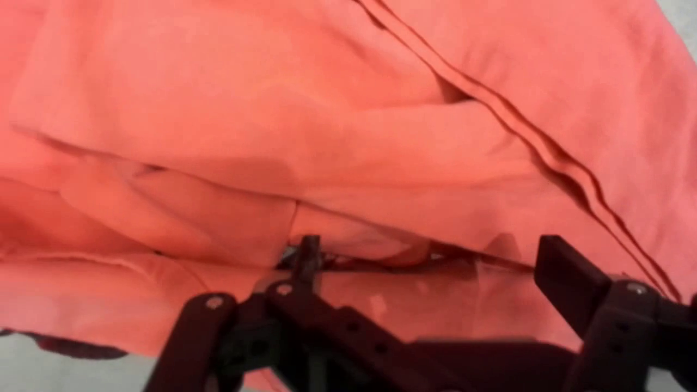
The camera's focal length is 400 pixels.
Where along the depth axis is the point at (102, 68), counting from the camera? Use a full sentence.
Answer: The z-distance from the camera to the point at (102, 68) is 165 millimetres.
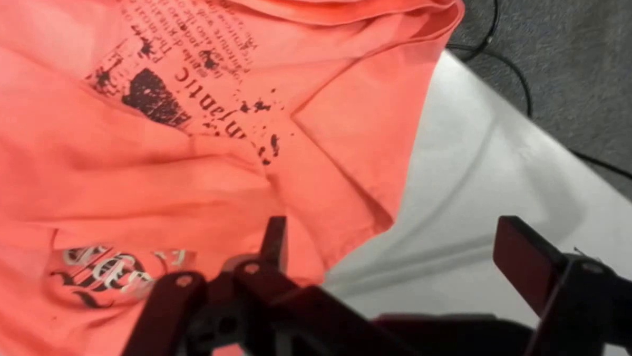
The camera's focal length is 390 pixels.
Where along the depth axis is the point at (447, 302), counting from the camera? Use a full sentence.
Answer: The z-distance from the camera to the point at (447, 302) is 405 millimetres.
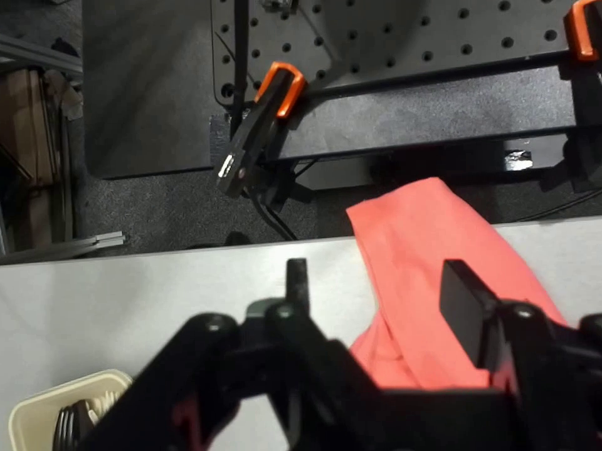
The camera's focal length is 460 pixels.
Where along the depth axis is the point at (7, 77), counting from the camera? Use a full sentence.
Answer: The z-distance from the camera to the point at (7, 77) is 1351 millimetres.
